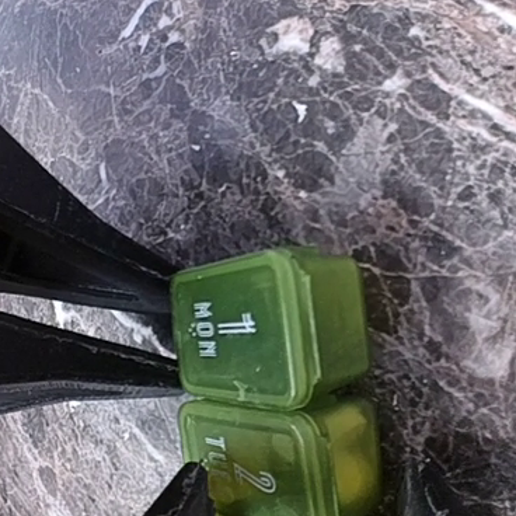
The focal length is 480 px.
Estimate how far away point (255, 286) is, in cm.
8.6
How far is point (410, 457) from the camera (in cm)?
9.7
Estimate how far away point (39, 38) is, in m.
0.20
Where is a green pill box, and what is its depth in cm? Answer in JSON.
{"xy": [271, 321], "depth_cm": 8.4}
